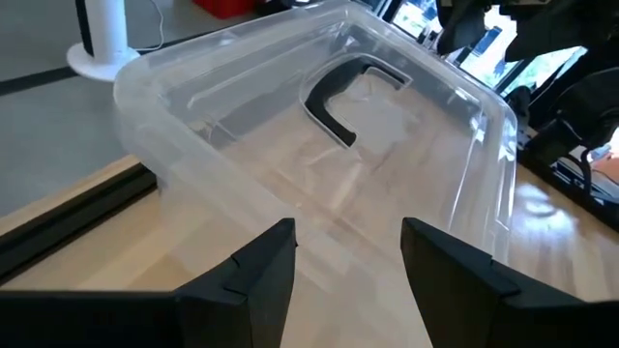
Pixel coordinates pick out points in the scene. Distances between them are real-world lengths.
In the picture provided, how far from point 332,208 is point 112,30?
1356 mm

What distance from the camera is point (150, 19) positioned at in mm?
1654

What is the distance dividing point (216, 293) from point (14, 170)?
1.267 meters

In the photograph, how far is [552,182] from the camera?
0.535 m

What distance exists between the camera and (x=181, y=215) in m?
0.268

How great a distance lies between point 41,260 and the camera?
208 millimetres

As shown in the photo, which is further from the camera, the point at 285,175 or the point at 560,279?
the point at 560,279

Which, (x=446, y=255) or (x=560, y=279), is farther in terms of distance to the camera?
(x=560, y=279)

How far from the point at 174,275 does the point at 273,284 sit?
19.4 cm

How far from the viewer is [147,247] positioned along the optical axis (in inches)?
9.50

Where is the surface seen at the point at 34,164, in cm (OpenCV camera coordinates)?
(-88.2, -4.0, 98.2)

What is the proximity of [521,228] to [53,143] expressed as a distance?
1334mm

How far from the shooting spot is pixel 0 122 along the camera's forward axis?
3.372 feet

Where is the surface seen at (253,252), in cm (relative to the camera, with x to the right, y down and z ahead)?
(-1.4, 1.8, 7.5)

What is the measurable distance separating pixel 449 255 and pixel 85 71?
154.0 cm

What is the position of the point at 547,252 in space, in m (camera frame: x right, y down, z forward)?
(0.320, 0.103, 0.421)

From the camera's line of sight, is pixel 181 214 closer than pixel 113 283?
No

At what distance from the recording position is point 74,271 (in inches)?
8.41

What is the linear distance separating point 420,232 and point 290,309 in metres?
0.194

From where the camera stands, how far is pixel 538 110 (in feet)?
2.077

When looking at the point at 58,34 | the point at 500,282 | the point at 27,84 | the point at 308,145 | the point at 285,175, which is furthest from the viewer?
the point at 58,34

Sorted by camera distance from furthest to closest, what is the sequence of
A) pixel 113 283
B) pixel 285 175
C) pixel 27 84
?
pixel 27 84, pixel 285 175, pixel 113 283

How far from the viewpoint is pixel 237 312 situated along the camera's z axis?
0.171 ft
